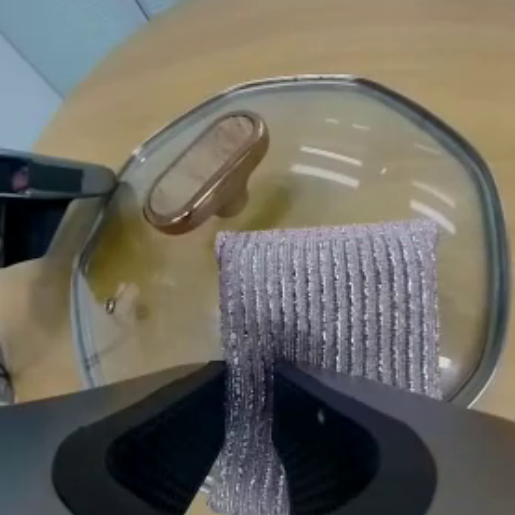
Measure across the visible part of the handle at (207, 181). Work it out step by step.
True size ≈ 7.0 cm
Opposite edges: (160, 229), (265, 124)
Size in pixels = √((265 − 160)² + (229 − 124)²) = 148 px
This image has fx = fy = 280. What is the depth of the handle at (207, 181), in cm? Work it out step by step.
Distance from the camera = focal length × true size ÷ size in pixels = 280 × 7.0 ÷ 148 = 13.2 cm
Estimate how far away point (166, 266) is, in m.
0.20
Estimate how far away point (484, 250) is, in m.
0.13
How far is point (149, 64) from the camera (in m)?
0.40
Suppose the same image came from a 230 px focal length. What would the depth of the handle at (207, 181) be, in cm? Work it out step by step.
Distance from the camera = focal length × true size ÷ size in pixels = 230 × 7.0 ÷ 148 = 10.9 cm
